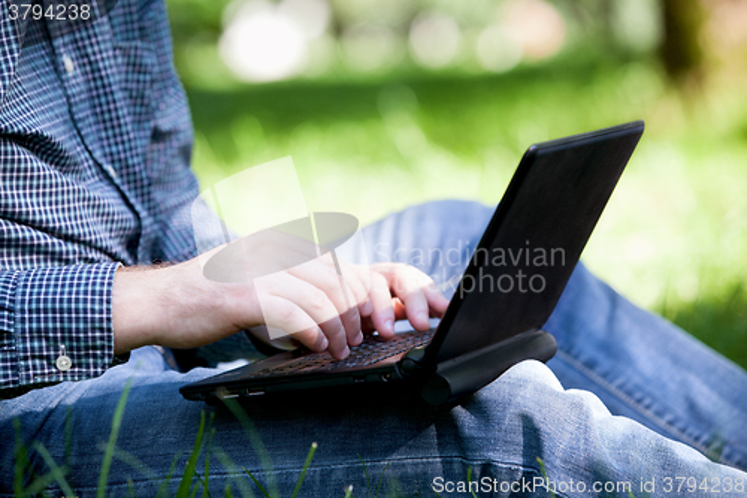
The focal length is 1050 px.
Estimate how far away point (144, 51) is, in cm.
80.3
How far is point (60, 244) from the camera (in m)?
0.68
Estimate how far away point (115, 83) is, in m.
0.76
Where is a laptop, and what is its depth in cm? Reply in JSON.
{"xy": [484, 287], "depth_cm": 55.0}
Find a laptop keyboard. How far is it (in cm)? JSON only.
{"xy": [354, 358], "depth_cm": 61.2}
